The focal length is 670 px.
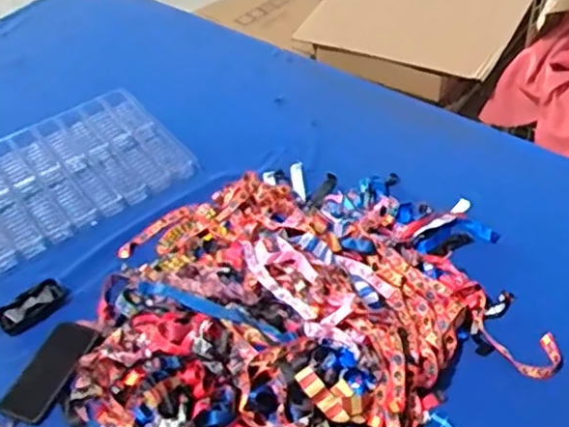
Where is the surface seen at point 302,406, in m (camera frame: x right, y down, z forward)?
(0.026, 0.263, 0.911)

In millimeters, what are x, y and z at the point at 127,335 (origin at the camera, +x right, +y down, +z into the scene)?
(-236, 186, 1043)

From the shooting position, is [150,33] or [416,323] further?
[150,33]

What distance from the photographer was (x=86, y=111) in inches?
60.24

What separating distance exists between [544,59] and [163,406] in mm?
1461

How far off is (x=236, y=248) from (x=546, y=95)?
115.4cm

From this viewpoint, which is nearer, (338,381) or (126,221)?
(338,381)

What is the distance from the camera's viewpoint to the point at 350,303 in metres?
1.000

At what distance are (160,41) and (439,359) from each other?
1183 millimetres

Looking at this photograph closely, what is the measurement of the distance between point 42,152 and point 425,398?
3.100 ft

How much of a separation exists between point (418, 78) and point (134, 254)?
1.125m

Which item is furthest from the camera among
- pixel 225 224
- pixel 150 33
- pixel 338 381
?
pixel 150 33

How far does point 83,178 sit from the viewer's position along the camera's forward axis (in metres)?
1.390

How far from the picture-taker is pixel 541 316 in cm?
103.6

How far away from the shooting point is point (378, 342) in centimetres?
94.4

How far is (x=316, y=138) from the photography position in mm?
1430

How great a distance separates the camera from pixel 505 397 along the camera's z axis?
95.4cm

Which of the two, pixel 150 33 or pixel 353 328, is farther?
pixel 150 33

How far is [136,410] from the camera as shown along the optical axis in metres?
0.980

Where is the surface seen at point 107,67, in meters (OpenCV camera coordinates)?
(-0.444, -0.371, 1.751)

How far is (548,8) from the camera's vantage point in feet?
5.735

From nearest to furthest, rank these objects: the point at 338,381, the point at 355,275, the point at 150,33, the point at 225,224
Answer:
the point at 338,381
the point at 355,275
the point at 225,224
the point at 150,33

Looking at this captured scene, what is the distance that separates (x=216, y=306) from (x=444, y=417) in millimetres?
386
